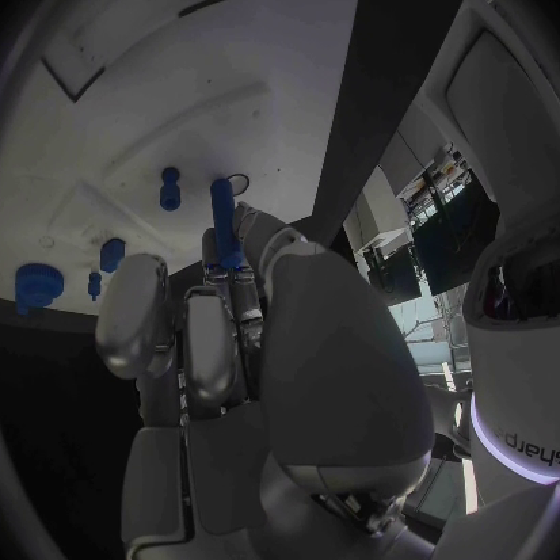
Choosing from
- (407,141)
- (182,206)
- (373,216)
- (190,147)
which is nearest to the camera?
(190,147)

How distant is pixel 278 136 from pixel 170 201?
81mm

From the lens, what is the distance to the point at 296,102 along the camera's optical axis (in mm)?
96

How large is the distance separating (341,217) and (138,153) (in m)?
0.291

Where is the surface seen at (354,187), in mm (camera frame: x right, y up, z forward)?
(101, 101, 226)

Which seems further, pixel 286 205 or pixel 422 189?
pixel 422 189

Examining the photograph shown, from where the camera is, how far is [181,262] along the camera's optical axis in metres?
0.211

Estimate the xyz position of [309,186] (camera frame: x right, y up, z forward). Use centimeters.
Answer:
(3.2, 8.0, 18.5)

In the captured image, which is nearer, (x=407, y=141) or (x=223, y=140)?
(x=223, y=140)

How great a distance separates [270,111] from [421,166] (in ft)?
3.353

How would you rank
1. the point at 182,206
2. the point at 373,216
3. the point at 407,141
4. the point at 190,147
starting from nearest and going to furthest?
the point at 190,147, the point at 182,206, the point at 407,141, the point at 373,216

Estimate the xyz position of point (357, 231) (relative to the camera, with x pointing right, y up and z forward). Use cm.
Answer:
(71.4, 36.7, 158.7)

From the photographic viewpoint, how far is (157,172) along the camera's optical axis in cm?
9.5

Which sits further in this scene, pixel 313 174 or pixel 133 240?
pixel 313 174

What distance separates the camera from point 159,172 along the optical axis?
9.6 cm

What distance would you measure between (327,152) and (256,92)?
92 mm

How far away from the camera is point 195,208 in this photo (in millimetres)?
142

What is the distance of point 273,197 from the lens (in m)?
0.177

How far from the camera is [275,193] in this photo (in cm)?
17.2

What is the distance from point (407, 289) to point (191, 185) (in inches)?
68.45

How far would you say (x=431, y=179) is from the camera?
73.0cm

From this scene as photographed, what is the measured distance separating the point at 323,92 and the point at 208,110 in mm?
73

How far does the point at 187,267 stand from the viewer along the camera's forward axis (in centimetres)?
23.5
